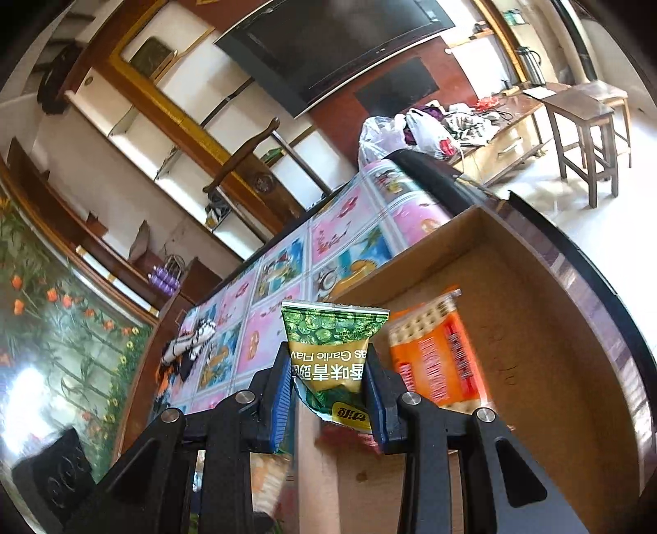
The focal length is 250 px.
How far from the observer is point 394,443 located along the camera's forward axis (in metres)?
0.062

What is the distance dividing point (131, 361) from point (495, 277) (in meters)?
1.609

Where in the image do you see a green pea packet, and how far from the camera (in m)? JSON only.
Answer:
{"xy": [333, 349], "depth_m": 0.102}

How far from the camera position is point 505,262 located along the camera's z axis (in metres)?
0.165

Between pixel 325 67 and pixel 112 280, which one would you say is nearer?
pixel 325 67

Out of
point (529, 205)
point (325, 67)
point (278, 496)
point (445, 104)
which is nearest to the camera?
point (278, 496)

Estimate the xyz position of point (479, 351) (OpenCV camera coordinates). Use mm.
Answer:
(108, 47, 147)

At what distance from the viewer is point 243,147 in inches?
35.83

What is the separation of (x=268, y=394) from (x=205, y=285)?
183.5 centimetres

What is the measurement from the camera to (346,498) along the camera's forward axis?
0.143 m

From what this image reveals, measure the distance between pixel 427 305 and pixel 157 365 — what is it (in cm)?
151.8

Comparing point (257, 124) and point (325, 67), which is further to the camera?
point (257, 124)

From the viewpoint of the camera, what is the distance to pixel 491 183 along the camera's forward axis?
1.112 meters

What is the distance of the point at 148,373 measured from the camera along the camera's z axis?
1099mm

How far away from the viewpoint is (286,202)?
1.045 m

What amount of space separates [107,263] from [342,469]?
6.309 feet

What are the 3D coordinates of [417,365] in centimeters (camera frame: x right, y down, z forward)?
(6.2, 5.5, 15.5)

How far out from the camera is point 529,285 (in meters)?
0.134
